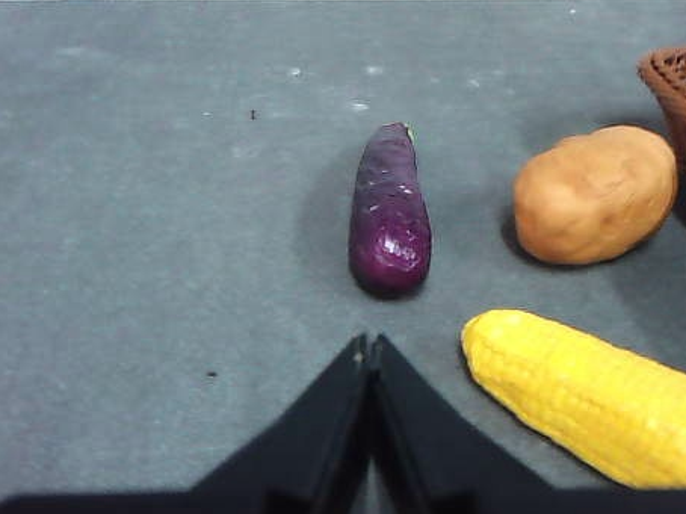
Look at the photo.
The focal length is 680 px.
I'm aiming for the potato located at (591, 195): left or right from here? Reply in plain English.
My answer: right.
From the tips of the fingers, how far forward along the approach axis is the corn located at (652, 425)? Reply in plain English.
7.1 cm ahead.
What distance is the eggplant located at (390, 233) from the robot's fingertips? Reply in plain English.
17.9 cm, roughly.
How far up or down in the gripper frame must the TCP shift to be aligned with the corn located at (652, 425)? Reply in plain English.
Target offset 6.9 cm down.
